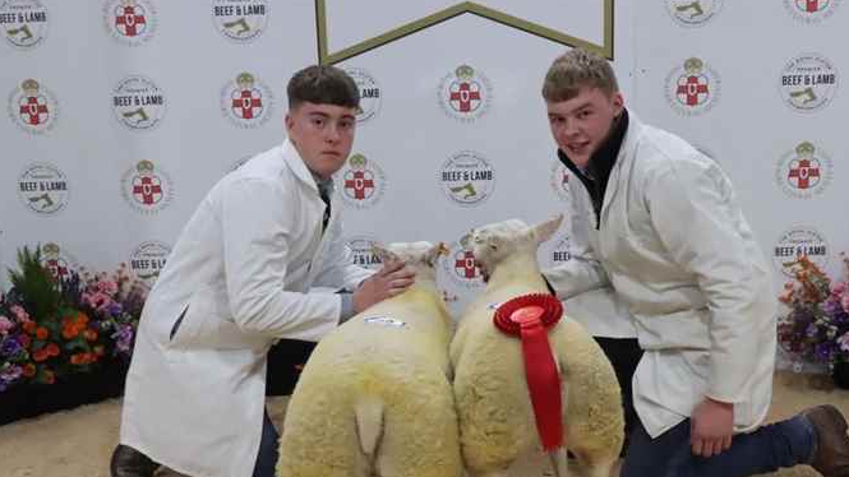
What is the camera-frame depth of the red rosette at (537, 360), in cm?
210.4
